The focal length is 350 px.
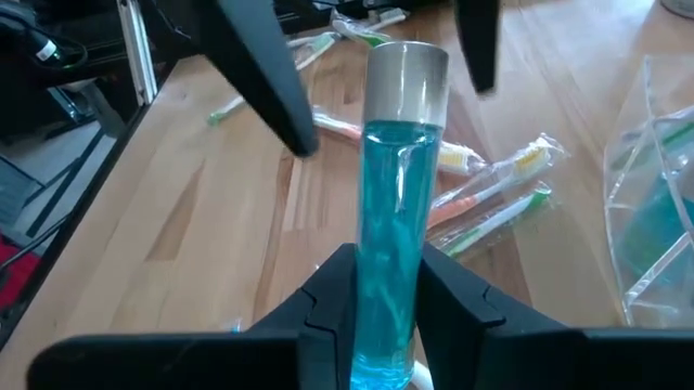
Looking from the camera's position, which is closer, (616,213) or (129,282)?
(616,213)

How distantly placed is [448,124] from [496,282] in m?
0.154

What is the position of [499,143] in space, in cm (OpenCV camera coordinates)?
(12.1, -4.2, 29.1)

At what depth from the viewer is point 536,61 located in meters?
0.343

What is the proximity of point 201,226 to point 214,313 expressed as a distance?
0.289 ft

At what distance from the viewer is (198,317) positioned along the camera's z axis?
258 millimetres

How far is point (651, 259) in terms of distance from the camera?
0.210m

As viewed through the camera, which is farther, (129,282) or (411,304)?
(129,282)

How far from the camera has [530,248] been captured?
0.232 meters

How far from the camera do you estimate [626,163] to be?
253 millimetres

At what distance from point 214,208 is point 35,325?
0.171 meters

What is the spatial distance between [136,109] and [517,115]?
47.9 cm

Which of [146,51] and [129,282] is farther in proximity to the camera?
[146,51]

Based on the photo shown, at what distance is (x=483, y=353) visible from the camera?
58 mm

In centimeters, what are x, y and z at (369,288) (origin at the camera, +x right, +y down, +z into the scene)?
(0.4, 2.3, 8.7)

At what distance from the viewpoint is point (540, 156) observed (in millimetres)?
261

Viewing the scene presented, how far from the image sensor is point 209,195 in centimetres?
33.6
